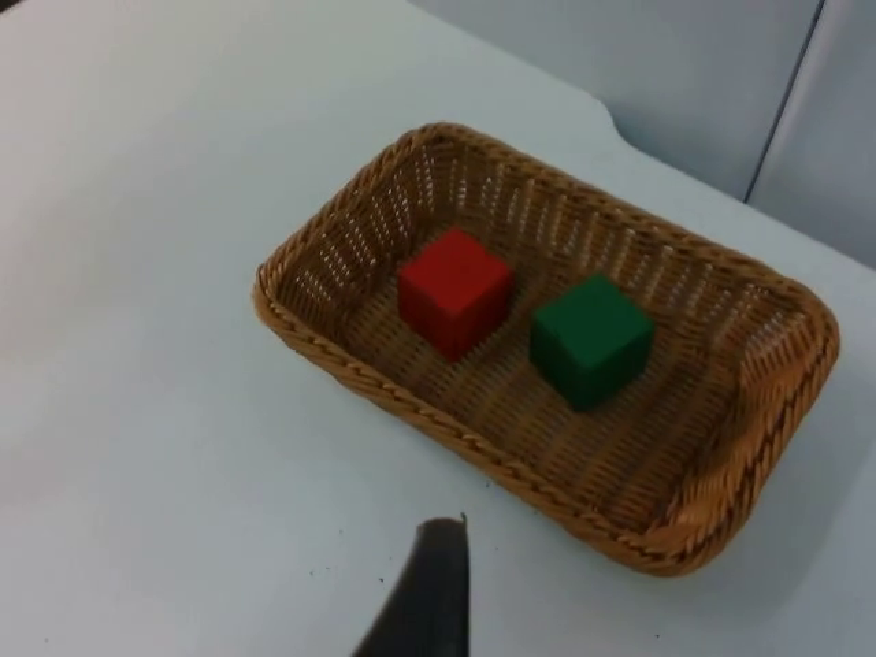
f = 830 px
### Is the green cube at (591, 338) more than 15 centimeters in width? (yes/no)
No

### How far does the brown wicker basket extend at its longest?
It's about 29.1 centimeters long.

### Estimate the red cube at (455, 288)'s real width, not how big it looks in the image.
I'd estimate 6.7 centimeters.

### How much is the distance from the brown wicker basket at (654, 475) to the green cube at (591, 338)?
Looks like 8.5 centimeters.

